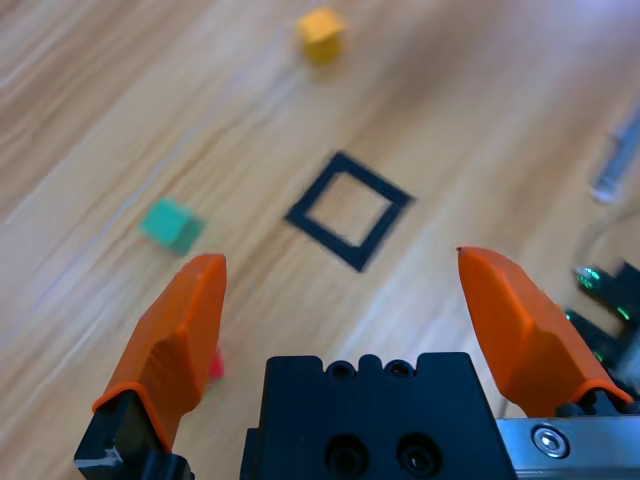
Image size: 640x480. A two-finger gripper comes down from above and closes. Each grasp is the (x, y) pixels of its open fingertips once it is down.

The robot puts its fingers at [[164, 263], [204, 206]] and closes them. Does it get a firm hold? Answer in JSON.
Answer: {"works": true}

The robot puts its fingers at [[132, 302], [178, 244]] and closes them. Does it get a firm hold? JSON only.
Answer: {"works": false, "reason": "finger_hits_object"}

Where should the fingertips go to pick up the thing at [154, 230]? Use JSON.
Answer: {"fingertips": [[139, 242], [217, 217]]}

